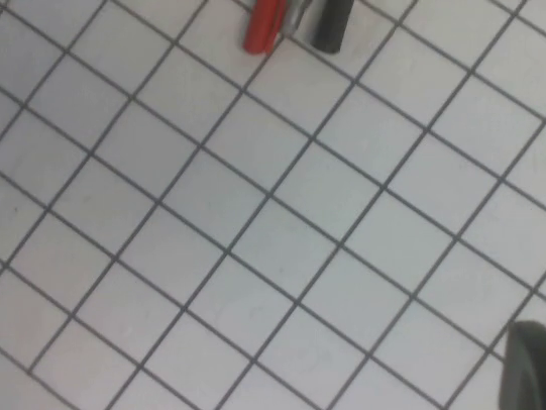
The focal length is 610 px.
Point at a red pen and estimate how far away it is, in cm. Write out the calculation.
Pixel: (263, 25)
Opposite edges: (249, 21), (279, 30)
Apparent span = √((279 − 249)² + (30 − 21)²) = 31 px
Physical span ≈ 1.8 cm
Distance from the camera = focal length × physical span / apparent span = 610 × 1.8 / 31 = 35.4 cm
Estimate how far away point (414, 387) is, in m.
0.333
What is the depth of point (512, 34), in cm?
34.5
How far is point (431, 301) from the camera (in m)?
0.335
